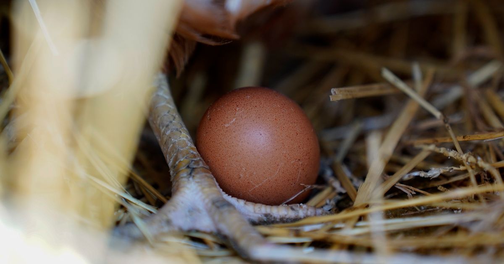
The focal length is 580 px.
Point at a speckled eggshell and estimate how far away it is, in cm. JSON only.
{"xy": [259, 145], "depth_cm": 20.6}
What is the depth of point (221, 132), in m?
0.210
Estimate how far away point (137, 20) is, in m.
0.215
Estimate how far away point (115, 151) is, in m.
0.231
